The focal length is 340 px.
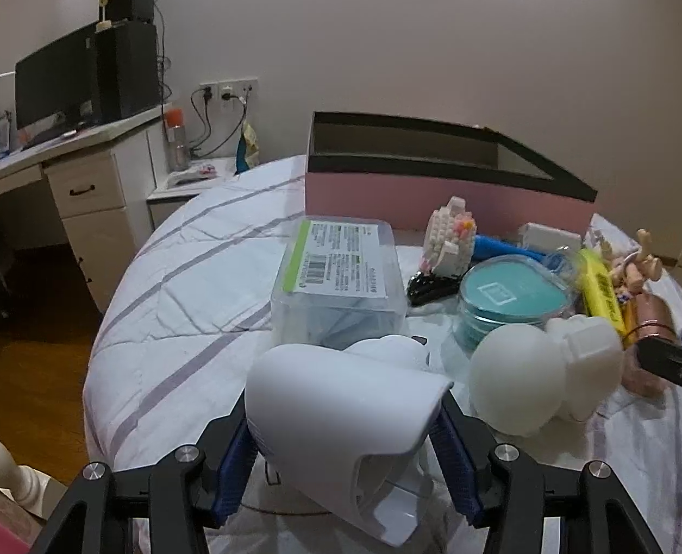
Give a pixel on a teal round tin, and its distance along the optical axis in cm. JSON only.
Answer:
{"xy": [509, 297], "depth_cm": 15.1}

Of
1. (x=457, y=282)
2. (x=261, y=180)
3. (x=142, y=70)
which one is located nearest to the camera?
(x=457, y=282)

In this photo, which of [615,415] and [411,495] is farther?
[615,415]

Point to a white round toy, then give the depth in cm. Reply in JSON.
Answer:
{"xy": [542, 373], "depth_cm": 10.4}

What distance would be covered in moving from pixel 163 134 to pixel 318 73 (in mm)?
646

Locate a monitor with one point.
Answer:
(58, 85)

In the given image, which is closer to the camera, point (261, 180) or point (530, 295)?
point (530, 295)

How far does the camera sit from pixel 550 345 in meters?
0.109

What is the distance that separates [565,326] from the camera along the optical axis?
118 mm

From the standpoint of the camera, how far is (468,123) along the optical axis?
4.293 feet

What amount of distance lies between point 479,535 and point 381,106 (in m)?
1.426

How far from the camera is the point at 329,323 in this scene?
5.49 inches

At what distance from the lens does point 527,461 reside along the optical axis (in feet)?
0.208

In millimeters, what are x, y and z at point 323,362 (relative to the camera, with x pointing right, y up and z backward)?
(-5, -23, -89)

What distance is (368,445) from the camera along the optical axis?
72 mm

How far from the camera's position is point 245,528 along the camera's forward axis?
3.32 inches

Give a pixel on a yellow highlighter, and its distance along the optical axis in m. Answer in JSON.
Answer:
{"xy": [601, 286], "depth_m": 0.176}

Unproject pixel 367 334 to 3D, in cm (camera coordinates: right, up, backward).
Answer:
(1.1, -2.5, -14.2)

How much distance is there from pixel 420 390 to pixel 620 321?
0.544 feet

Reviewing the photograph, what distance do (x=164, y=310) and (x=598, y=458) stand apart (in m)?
0.234

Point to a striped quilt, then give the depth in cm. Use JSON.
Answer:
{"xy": [177, 291], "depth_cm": 18.1}

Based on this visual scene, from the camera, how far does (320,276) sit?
15.1 cm

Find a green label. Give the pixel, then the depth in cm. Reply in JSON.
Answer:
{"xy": [341, 275], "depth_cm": 15.2}
